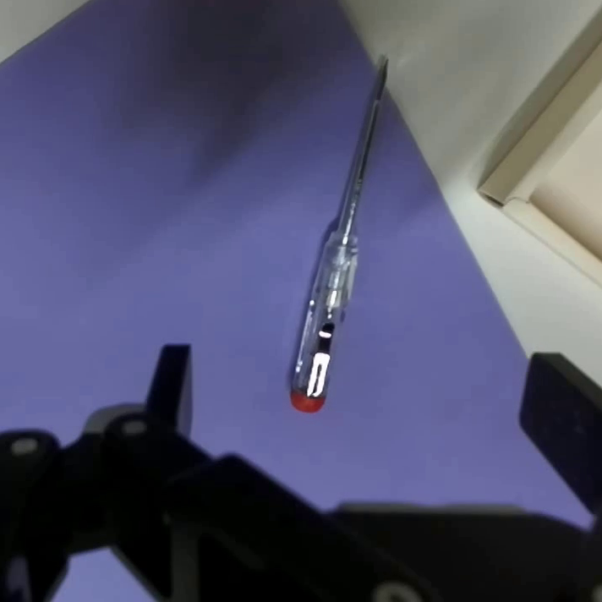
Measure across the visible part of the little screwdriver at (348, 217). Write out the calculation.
Real span ≈ 14.0 cm
Endpoints: (300, 411), (387, 64)
Span in pixels = √((387 − 300)² + (411 − 64)²) = 358 px
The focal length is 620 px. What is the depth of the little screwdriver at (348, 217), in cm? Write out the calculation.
Distance = focal length × real span / span in pixels = 620 × 14.0 / 358 = 24.2 cm
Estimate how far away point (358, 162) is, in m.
0.24
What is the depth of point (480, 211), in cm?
24.9
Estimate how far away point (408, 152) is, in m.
0.24
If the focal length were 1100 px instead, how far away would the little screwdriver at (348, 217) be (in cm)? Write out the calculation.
Distance = focal length × real span / span in pixels = 1100 × 14.0 / 358 = 43.0 cm
